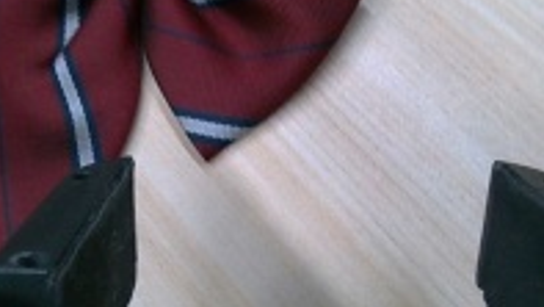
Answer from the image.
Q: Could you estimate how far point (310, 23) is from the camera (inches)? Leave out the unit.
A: 5.4
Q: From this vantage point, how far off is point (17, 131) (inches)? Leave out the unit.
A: 5.3
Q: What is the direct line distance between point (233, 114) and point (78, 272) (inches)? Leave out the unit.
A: 2.8
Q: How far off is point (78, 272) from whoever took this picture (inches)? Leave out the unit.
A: 2.8
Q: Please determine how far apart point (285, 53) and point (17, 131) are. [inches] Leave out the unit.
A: 2.5
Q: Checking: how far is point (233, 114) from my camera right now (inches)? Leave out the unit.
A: 5.4
